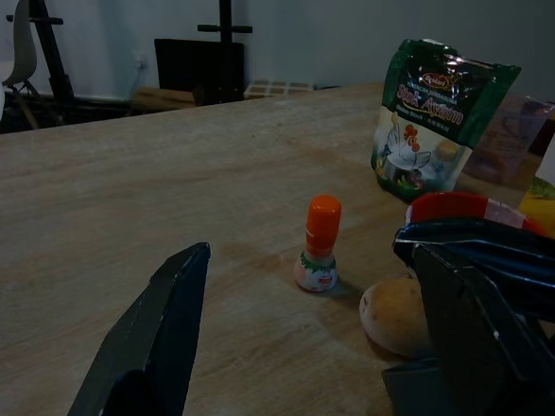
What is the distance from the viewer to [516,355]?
0.217 feet

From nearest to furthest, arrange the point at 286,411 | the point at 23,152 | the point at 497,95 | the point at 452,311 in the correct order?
1. the point at 452,311
2. the point at 286,411
3. the point at 497,95
4. the point at 23,152

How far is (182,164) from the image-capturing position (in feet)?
1.821

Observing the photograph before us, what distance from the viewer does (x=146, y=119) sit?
2.218 ft

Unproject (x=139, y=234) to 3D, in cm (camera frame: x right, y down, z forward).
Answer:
(-15.4, 3.0, 42.6)

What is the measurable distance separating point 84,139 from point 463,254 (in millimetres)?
608

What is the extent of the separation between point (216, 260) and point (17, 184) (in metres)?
0.300

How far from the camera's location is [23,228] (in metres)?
0.425

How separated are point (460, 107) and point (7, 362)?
49.6 cm

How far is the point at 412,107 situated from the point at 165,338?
468 mm

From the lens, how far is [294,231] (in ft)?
1.455

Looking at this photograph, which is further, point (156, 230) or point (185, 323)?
point (156, 230)

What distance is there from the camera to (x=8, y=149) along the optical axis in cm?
56.3

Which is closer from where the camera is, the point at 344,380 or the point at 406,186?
the point at 344,380

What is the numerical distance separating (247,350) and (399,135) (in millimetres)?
333

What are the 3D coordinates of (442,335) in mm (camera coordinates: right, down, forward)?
(40, 30, 90)

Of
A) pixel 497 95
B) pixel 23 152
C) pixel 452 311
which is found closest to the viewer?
pixel 452 311

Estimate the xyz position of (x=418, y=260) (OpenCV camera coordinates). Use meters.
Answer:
(0.040, 0.015, 0.108)

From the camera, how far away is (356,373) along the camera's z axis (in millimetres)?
301

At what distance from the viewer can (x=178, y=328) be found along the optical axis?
0.081 m

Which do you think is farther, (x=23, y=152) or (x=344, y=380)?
(x=23, y=152)

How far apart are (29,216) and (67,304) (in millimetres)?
162

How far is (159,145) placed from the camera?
60.1cm
